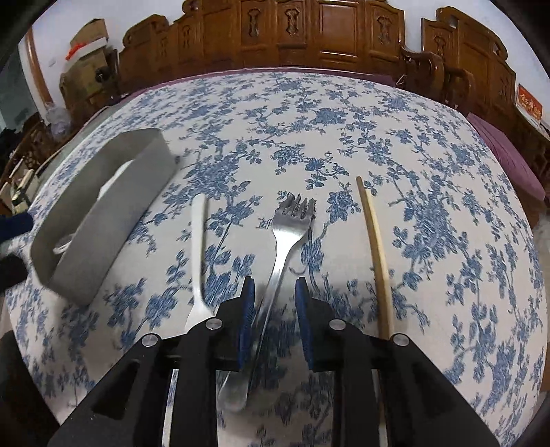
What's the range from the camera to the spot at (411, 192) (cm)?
approximately 18.2 cm

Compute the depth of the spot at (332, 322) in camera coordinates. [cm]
approximately 7.8 cm

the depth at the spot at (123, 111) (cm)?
approximately 47.6 cm

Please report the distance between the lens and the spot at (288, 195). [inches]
approximately 7.5 in

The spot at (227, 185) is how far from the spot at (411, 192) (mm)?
approximately 189 mm

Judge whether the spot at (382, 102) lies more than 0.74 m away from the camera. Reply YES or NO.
NO

